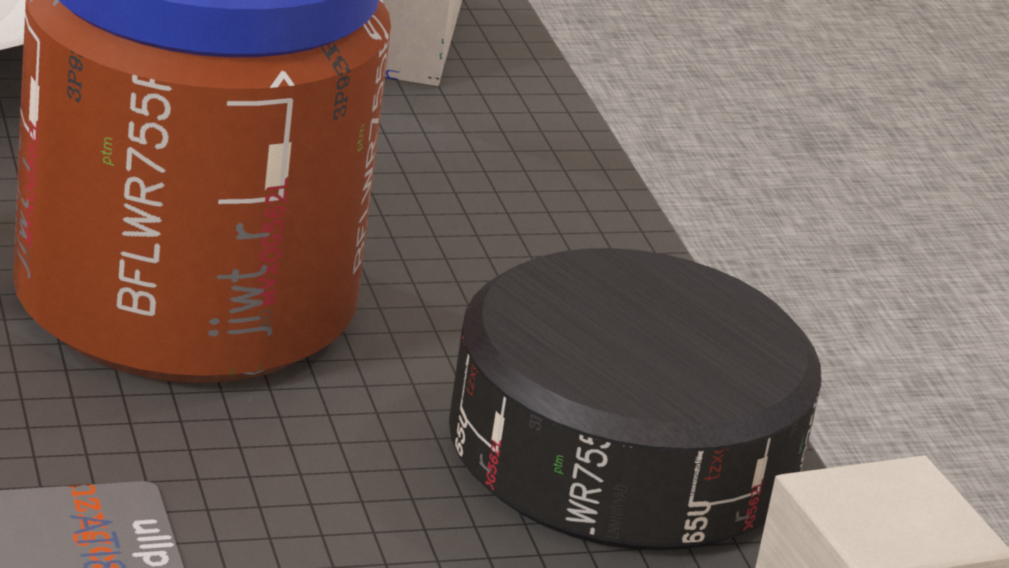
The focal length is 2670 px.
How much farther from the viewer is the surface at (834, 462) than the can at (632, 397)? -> 1601 mm
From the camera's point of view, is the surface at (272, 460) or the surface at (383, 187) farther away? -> The surface at (383, 187)
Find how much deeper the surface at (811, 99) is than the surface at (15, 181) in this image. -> 2078 mm
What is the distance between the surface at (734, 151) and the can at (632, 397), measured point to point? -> 2085 mm
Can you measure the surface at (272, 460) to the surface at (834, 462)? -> 1615 mm
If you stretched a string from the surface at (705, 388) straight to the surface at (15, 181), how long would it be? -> 216 mm
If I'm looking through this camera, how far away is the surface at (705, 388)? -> 605 mm
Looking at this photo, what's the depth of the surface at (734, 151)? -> 2667 mm
